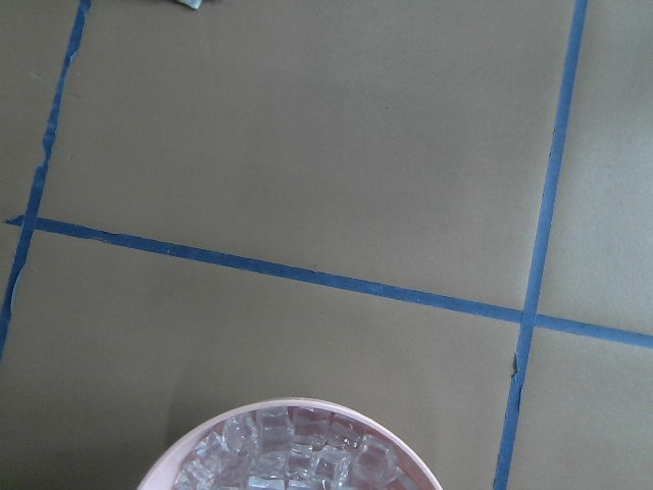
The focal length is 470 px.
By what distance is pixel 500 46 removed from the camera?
38.8cm

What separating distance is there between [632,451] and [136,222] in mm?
431

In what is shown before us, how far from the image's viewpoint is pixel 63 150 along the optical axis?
1.256ft

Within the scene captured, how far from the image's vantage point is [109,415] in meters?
0.368

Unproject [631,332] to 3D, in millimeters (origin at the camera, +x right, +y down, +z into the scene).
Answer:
(240, 70, 372)

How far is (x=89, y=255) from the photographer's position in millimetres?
377

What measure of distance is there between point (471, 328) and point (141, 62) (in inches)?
13.53

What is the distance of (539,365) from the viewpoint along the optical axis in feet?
1.216

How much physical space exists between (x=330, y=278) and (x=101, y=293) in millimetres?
182

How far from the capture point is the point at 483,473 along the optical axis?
1.198 feet

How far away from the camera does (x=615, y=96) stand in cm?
38.5

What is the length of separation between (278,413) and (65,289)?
20.0 centimetres

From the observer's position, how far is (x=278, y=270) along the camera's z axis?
1.234 ft

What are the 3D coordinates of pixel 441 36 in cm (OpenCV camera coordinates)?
(9.4, -17.1, 38.9)

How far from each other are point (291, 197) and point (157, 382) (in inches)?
7.06

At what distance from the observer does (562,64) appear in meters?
0.387

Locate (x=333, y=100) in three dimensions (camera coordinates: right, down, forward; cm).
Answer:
(0.4, -11.7, 38.5)

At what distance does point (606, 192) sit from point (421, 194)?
14.9cm
